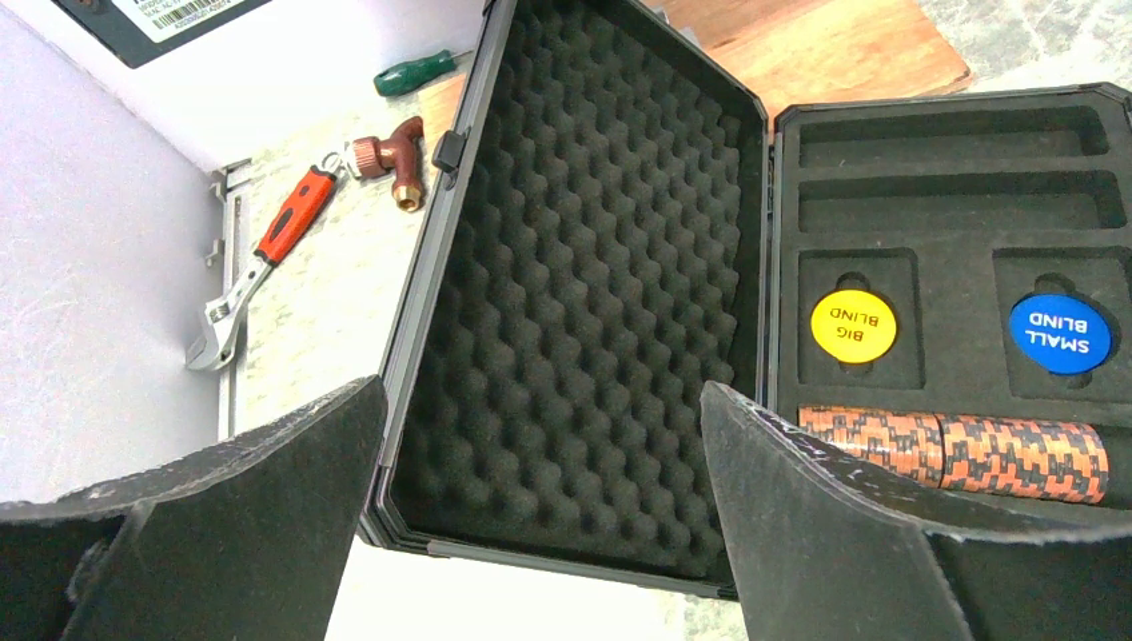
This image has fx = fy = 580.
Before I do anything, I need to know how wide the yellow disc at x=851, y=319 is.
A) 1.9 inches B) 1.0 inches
A
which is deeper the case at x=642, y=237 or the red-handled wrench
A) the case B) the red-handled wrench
B
